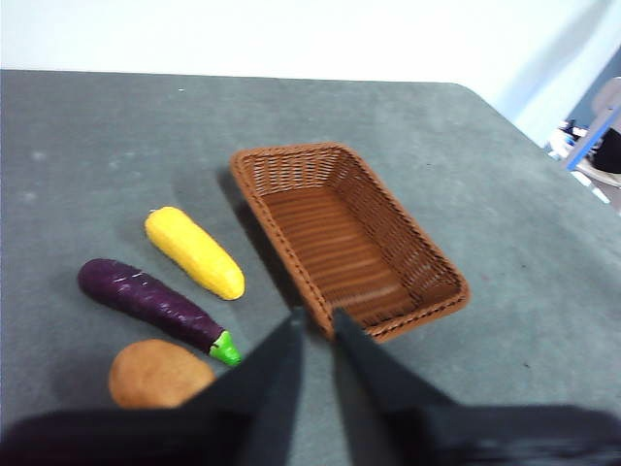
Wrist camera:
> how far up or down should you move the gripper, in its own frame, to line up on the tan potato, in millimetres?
Down: 143 millimetres.
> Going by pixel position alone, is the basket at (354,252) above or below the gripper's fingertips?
Above.
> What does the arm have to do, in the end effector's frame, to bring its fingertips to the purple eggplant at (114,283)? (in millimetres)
Left: 182 millimetres / down: 110 millimetres / forward: 242 millimetres.
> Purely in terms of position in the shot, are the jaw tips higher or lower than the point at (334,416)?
Higher.
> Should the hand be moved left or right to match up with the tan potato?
Left.
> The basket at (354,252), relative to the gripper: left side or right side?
Right.
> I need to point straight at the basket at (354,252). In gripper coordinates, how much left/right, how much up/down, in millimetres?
Right: 48 millimetres / down: 152 millimetres.
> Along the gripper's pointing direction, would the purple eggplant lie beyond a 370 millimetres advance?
No.
